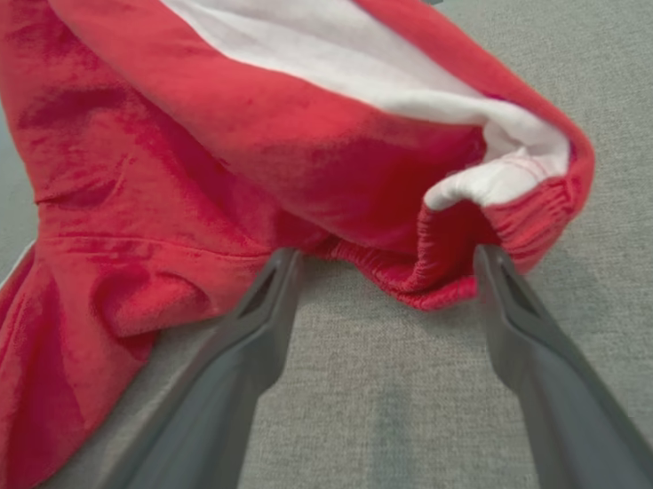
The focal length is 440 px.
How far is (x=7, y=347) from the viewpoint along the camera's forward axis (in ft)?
0.524

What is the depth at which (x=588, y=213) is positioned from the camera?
0.485 ft

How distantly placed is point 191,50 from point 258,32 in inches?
0.80

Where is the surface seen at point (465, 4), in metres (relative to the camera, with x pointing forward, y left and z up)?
(0.314, -0.105, 0.182)

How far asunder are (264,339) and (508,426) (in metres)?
0.081

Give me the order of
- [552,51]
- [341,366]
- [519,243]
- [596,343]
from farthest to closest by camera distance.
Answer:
[552,51] → [341,366] → [596,343] → [519,243]

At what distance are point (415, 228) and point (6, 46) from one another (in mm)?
155

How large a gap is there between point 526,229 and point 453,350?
56mm

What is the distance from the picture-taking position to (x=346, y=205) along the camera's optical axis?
4.89 inches

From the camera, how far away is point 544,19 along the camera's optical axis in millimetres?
246

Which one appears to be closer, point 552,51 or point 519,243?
point 519,243

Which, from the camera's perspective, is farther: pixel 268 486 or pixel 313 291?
pixel 313 291

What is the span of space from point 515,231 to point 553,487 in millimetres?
55

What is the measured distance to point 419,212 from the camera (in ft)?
0.408

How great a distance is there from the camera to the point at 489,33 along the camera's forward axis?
0.848 ft

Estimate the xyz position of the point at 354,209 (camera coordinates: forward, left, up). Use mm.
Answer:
(125, -8, 10)

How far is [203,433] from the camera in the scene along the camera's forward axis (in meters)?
0.067

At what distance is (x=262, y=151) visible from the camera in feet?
0.394

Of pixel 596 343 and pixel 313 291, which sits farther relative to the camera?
pixel 313 291

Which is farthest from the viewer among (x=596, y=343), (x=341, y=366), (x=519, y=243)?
(x=341, y=366)

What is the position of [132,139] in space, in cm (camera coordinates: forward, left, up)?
(16.7, 7.1, 3.9)

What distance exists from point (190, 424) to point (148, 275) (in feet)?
0.380

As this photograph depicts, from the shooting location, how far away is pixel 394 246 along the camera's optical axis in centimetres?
13.3
